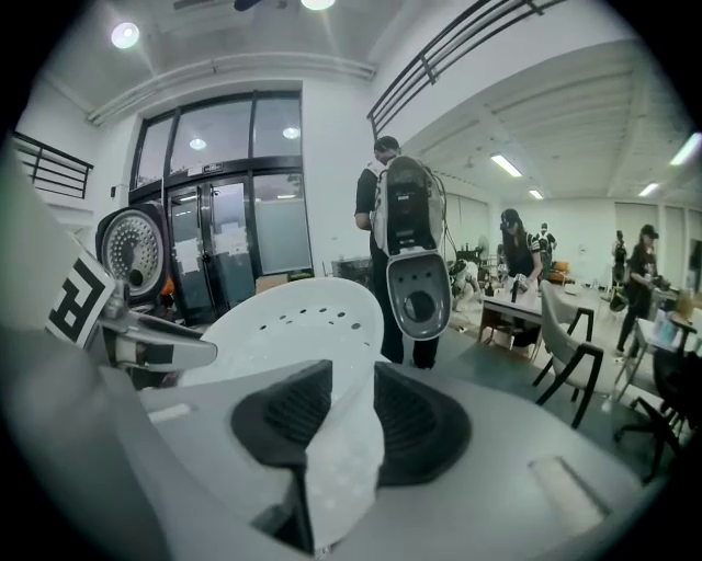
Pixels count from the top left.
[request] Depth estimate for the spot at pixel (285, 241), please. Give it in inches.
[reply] about 106.1 in
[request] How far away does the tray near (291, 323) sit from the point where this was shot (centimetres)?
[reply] about 19.9 cm
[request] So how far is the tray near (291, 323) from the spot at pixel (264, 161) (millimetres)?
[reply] about 3238 mm
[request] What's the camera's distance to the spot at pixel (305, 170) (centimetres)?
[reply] about 233.2 cm
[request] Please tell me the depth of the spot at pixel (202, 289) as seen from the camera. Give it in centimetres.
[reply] about 223.4 cm
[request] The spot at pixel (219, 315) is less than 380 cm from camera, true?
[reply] yes
